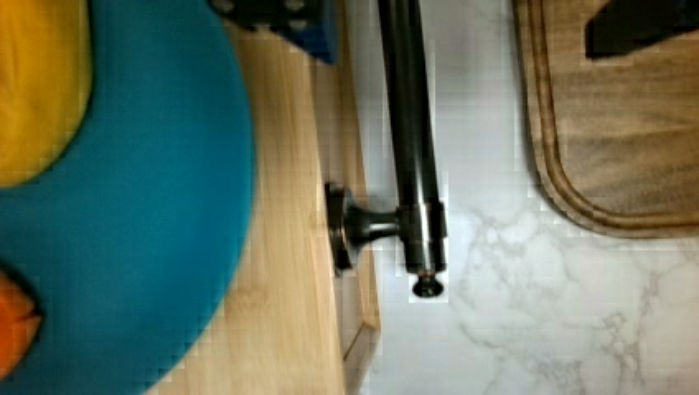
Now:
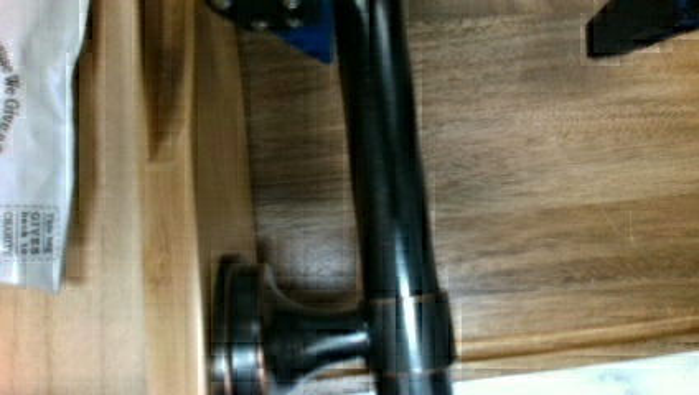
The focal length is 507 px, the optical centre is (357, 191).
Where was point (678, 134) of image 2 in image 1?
out of view
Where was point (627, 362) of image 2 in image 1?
out of view
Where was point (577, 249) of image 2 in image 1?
out of view
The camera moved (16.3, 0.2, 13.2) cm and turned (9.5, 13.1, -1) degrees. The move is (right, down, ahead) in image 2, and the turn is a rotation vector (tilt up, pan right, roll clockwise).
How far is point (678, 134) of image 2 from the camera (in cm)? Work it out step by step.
Same point in image 1: out of view, so can't triangulate
Depth: about 22.0 cm
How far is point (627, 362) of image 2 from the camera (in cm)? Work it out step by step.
Same point in image 1: out of view, so can't triangulate
Depth: about 21.6 cm
